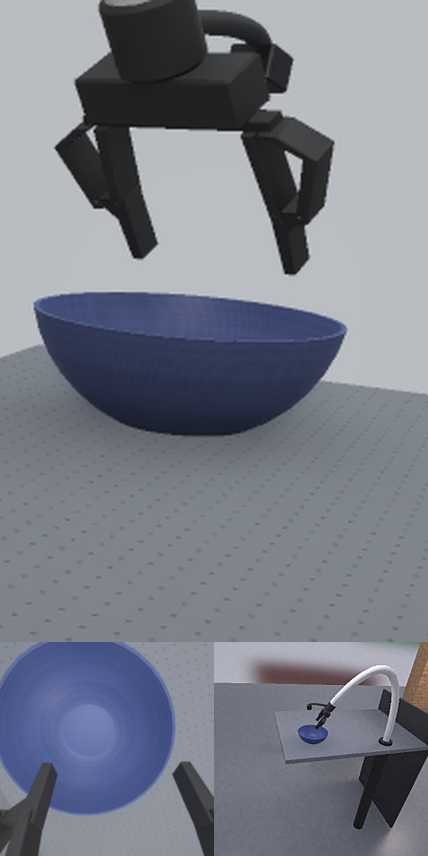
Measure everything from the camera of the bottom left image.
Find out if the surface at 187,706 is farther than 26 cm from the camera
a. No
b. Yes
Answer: a
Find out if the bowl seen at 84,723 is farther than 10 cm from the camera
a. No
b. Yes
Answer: b
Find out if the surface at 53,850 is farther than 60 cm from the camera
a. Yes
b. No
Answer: b
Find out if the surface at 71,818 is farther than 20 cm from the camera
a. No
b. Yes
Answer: b
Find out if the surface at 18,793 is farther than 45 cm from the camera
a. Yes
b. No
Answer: b
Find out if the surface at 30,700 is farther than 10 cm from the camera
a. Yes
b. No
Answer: a
